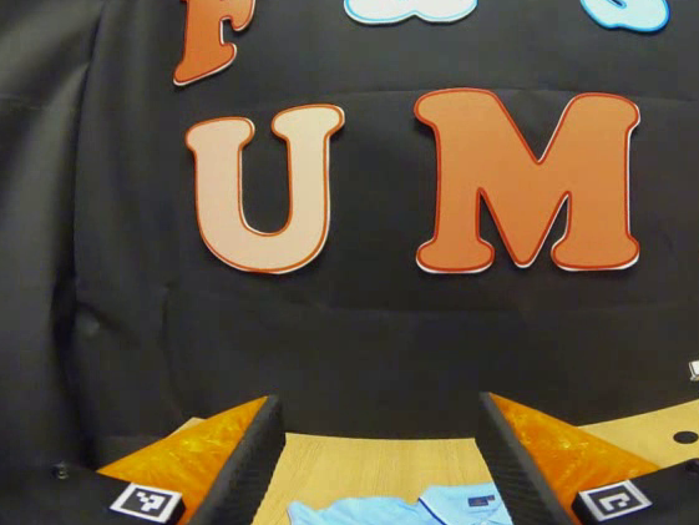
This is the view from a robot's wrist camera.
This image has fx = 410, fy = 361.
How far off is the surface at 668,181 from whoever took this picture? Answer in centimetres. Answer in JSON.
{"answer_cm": 50.2}
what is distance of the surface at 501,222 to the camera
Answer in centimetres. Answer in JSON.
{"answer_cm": 58.3}
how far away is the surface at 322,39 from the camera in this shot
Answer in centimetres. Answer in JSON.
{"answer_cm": 61.0}
